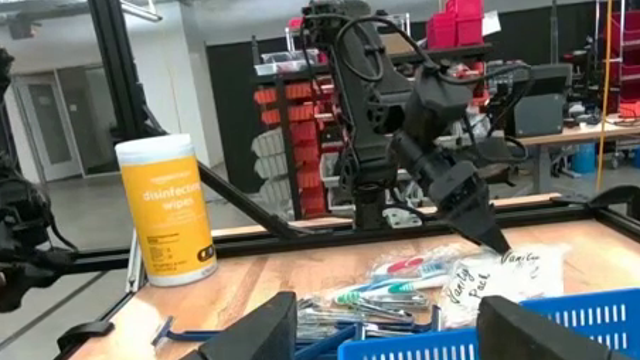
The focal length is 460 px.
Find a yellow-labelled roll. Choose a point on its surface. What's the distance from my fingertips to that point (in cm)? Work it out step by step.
Where the fingertips would meet: at (385, 311), depth ≈ 10.9 cm
Yellow-labelled roll: at (159, 166), depth ≈ 62.7 cm
Ahead = object depth - fingertip depth = 62.7 - 10.9 = 51.8 cm
Right of the fingertips ≈ -26.0 cm
Down from the fingertips ≈ -10.9 cm
Straight-line distance = √(ahead² + right² + down²) = √(51.8² + (-26.0)² + (-10.9)²) = 59.0 cm
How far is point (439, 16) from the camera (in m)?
2.492
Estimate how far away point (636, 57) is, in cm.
357.0
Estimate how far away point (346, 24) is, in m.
0.649
